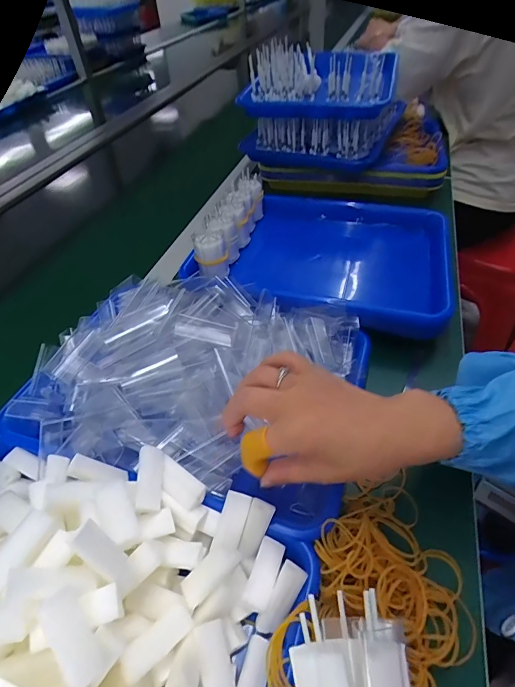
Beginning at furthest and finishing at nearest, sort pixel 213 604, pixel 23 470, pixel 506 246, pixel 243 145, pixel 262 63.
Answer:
pixel 506 246, pixel 243 145, pixel 262 63, pixel 23 470, pixel 213 604

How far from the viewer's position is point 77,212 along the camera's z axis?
1809 mm

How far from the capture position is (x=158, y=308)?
0.432 meters

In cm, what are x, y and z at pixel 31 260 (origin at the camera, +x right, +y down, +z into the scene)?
(-105.4, -38.5, 184.3)

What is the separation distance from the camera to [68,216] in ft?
5.948

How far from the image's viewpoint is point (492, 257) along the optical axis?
1191 mm

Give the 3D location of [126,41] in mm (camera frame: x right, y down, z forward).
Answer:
(-639, -1475, 1933)

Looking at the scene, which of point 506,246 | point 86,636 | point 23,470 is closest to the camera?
point 86,636

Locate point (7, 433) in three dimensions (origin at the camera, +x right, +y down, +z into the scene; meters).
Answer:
(-0.237, 0.086, 0.374)

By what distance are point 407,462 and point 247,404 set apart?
120mm

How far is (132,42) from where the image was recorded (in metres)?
1.945

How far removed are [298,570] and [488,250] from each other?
119.0cm

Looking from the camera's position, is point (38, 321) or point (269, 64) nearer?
point (269, 64)

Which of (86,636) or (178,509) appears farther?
(178,509)

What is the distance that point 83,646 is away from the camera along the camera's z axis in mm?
200

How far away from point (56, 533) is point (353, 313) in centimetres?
34.5

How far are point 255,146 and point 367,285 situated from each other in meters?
0.391

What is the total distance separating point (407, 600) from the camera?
283 millimetres

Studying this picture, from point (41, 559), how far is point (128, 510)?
5.5cm

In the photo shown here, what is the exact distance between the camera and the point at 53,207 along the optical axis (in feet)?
5.705

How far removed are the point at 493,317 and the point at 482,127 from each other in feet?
1.752

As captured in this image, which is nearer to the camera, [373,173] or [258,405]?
[258,405]

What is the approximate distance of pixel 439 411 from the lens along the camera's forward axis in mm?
284
